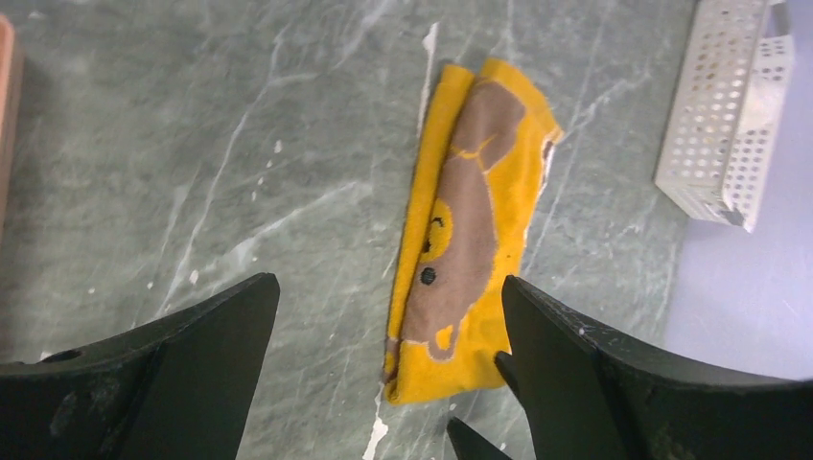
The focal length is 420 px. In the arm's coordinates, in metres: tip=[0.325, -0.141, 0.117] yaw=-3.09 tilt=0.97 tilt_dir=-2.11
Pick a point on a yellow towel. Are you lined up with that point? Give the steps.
Yellow towel: pixel (492, 133)
Spot straight below the gripper: (270, 241)
Gap right in the picture ≈ 0.150 m
Gap up in the picture ≈ 0.068 m
Picture right, in the arm's axes = (cos(yaw), sin(yaw)) = (cos(-3.09), sin(-3.09)) = (-0.999, -0.052)
Picture up, in the arm's axes = (-sin(yaw), cos(yaw)) = (0.052, -0.999)
Move = gap right × picture right + gap up × picture up = 0.150 × (-0.999, -0.052) + 0.068 × (0.052, -0.999) = (-0.146, -0.076) m
New position = tip + move = (0.325, -0.141) + (-0.146, -0.076) = (0.179, -0.217) m
Length of the move = √((-0.146)² + (-0.076)²) = 0.165 m
Lined up (within 0.02 m)? 0.165 ≥ 0.02, so no
